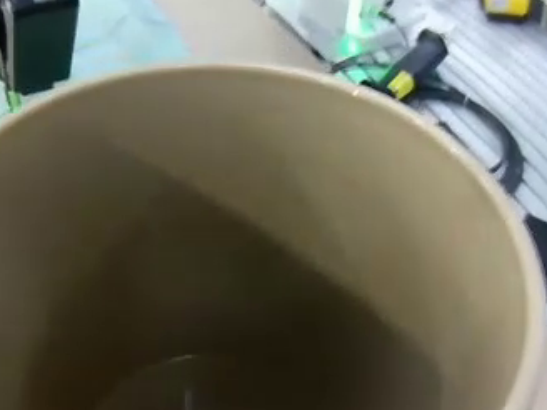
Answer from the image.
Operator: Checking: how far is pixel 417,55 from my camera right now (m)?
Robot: Maybe 0.827 m.
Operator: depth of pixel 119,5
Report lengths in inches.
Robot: That's 28.3 in.
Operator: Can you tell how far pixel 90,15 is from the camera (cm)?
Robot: It's roughly 73.3 cm from the lens.
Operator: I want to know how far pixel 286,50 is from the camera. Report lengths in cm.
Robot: 66.6 cm, roughly.
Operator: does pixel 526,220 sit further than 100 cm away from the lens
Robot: Nope.
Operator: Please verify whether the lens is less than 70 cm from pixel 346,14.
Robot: Nope.
